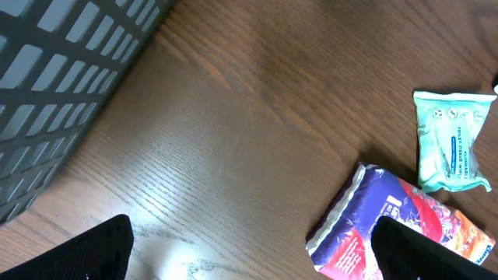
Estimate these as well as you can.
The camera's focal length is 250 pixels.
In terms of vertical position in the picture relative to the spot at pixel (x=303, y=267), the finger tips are further up.
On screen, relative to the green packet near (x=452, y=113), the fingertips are lower.
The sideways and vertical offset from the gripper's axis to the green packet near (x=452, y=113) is 23.5 cm to the right and 2.8 cm down.
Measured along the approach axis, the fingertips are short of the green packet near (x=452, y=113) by 20.5 cm.
